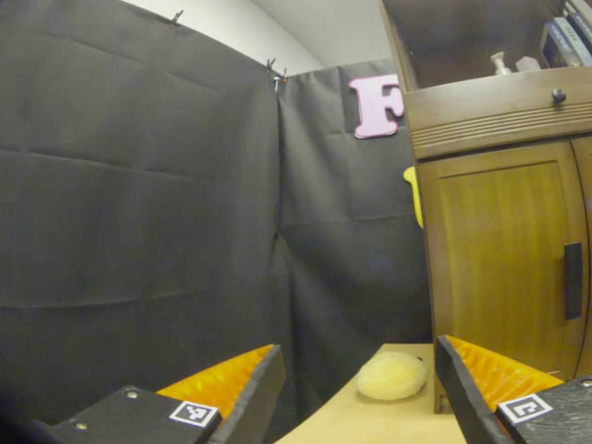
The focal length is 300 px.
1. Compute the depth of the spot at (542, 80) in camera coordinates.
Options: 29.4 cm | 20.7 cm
20.7 cm
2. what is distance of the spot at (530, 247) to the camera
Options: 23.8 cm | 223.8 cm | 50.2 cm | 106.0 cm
23.8 cm
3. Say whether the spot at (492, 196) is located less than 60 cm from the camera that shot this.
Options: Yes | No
Yes
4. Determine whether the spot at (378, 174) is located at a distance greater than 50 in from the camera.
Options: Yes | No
No
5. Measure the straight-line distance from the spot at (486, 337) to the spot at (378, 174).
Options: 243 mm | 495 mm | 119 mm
495 mm
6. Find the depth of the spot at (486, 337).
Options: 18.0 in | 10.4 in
10.4 in
